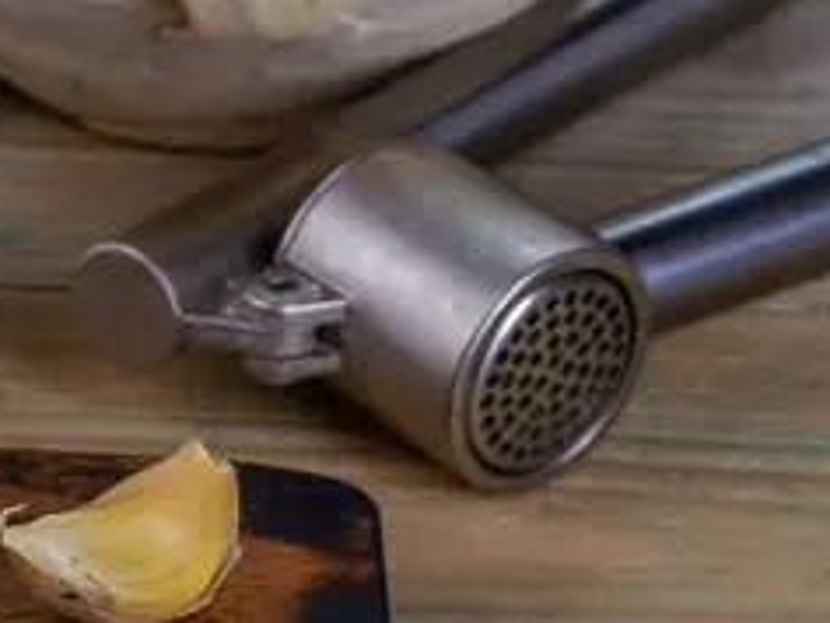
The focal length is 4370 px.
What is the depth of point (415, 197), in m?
0.552
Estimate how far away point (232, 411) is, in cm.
57.7
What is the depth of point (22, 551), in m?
0.496
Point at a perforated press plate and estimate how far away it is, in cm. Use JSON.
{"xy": [551, 372], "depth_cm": 55.0}
